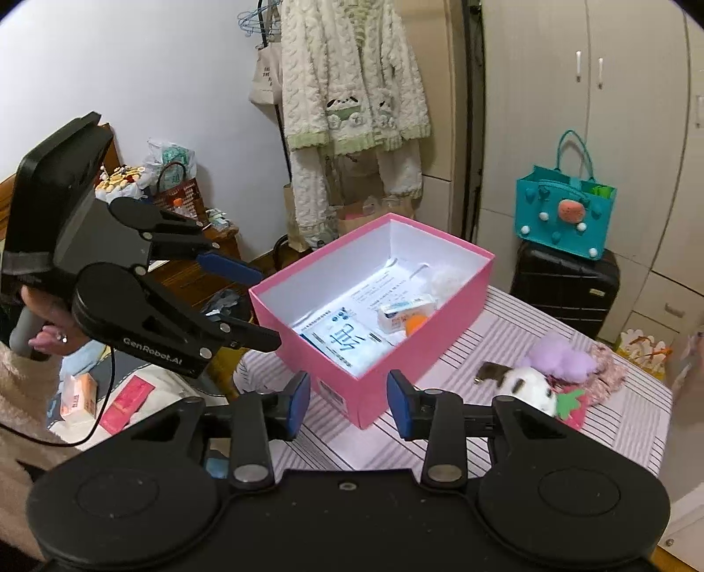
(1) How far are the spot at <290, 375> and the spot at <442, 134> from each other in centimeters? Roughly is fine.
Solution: 117
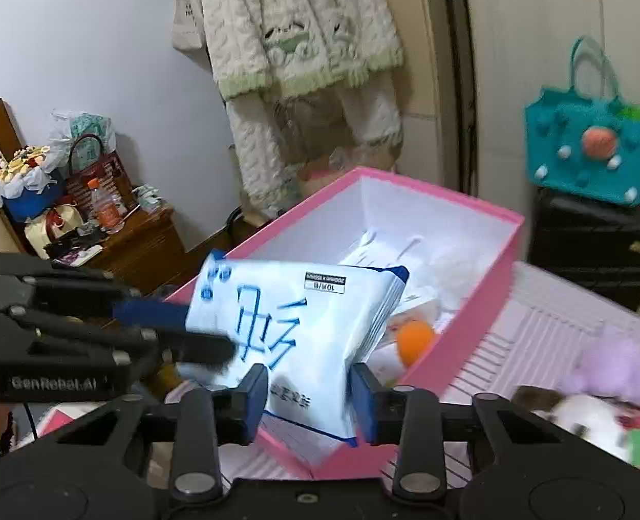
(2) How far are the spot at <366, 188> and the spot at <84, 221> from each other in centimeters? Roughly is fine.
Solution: 101
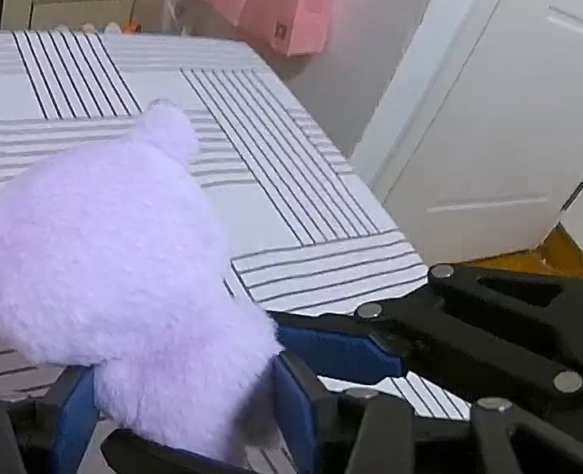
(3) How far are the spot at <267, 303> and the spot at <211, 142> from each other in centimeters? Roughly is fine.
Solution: 14
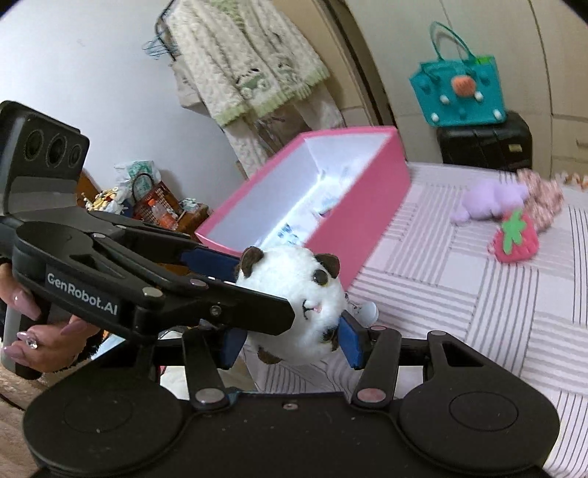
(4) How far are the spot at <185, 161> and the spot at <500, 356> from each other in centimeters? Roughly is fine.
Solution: 163
